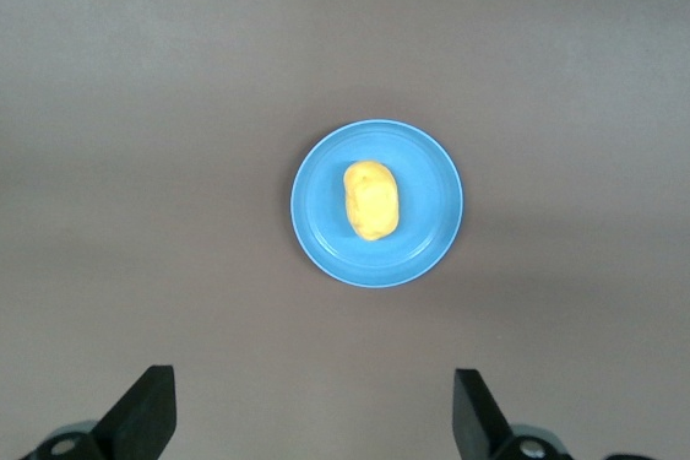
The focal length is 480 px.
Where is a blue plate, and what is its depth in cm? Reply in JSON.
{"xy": [397, 259], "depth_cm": 57.5}
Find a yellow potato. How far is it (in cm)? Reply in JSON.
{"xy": [369, 183], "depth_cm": 51.8}
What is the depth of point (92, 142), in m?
0.540
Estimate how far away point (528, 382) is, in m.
0.620
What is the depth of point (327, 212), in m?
0.561
